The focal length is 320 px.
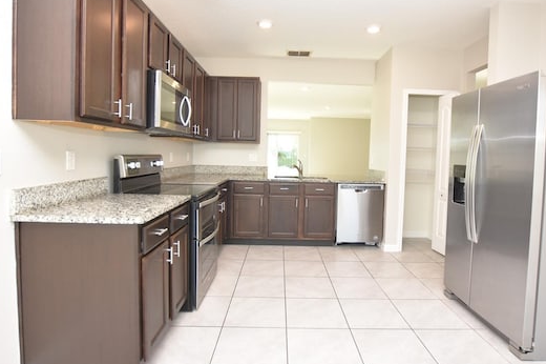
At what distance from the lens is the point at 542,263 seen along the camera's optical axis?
1.80 metres

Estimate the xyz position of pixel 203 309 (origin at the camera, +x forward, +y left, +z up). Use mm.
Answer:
(2467, 519, -954)

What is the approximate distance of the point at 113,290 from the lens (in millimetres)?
1605

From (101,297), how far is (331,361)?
4.24 ft

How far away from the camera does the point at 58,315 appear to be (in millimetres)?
1628

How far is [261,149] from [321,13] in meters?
2.13

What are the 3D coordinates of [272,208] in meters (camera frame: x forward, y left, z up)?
(4.11, 0.00, -0.34)

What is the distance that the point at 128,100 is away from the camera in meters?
1.97

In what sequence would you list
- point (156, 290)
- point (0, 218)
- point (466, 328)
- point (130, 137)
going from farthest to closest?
point (130, 137), point (466, 328), point (156, 290), point (0, 218)

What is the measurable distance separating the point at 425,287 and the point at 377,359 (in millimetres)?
1280

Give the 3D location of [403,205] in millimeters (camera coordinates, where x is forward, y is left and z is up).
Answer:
(4217, -1774, -313)

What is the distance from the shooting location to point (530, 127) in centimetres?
175

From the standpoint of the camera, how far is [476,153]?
212cm

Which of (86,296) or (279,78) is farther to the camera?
(279,78)

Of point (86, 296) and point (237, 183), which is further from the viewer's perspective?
point (237, 183)

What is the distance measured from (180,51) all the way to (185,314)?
227 cm

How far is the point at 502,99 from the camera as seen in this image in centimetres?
195

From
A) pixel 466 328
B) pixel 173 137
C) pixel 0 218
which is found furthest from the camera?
pixel 173 137

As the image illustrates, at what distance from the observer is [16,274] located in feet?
5.30

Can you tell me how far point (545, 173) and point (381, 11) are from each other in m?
1.92

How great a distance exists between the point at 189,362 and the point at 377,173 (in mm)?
3249

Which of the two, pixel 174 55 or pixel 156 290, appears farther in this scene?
pixel 174 55

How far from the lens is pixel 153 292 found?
70.4 inches
